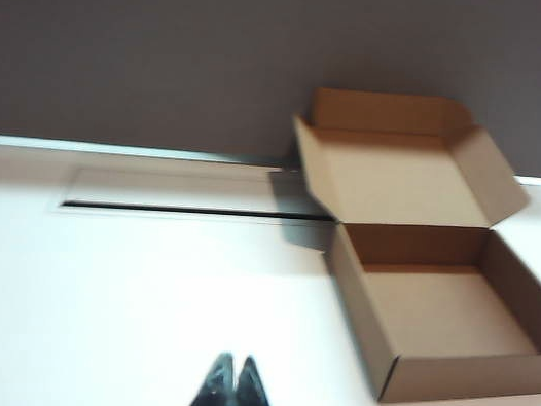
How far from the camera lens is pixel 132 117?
0.70m

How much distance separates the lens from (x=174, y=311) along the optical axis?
1.612 feet

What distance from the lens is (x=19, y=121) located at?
69.7cm

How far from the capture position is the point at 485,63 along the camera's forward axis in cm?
67.3

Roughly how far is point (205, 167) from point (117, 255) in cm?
24.0

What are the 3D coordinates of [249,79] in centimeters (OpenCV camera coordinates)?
(-3.1, -18.0, 67.4)

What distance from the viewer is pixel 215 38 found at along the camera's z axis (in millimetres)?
638

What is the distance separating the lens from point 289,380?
0.44 metres

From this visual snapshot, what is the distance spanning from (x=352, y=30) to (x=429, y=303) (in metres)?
0.38

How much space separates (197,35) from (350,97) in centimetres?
23.4

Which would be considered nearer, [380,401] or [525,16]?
[380,401]

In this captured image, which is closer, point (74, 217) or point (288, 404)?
point (288, 404)

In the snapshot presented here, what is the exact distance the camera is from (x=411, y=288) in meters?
0.56

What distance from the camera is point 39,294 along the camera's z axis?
0.49m

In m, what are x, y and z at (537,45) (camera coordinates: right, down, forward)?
(0.385, -0.227, 0.660)

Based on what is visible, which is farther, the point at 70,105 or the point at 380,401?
the point at 70,105

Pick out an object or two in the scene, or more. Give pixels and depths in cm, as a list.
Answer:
- box (459, 321): 52.9 cm

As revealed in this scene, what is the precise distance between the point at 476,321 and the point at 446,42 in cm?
38.2
